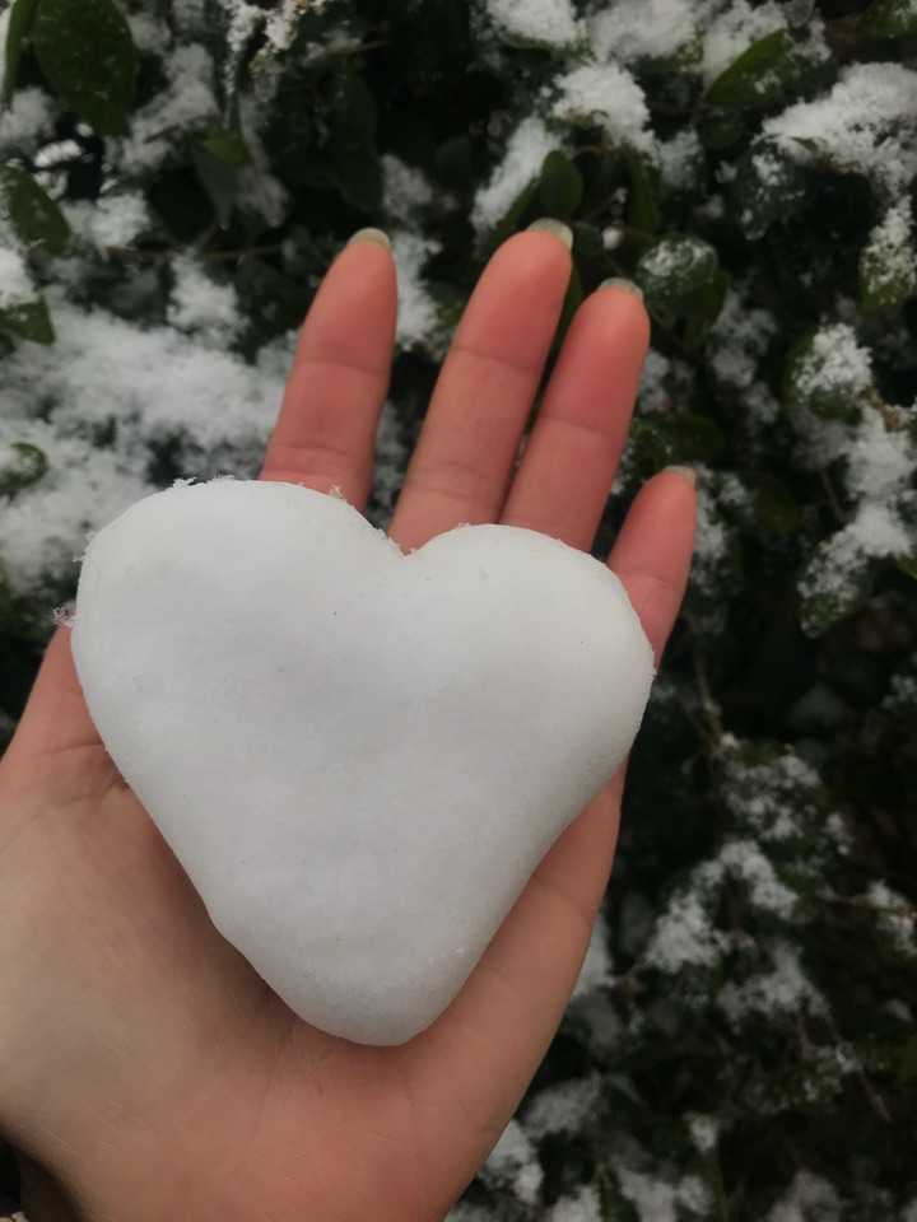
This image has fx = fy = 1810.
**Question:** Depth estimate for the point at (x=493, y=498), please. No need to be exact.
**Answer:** approximately 37 cm

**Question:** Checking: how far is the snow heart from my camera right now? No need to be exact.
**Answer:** approximately 33 cm

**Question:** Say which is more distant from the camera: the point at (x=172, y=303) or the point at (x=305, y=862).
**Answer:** the point at (x=172, y=303)

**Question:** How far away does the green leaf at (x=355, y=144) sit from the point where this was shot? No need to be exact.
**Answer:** approximately 37 cm

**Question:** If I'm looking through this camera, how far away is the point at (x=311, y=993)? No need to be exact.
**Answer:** approximately 32 cm

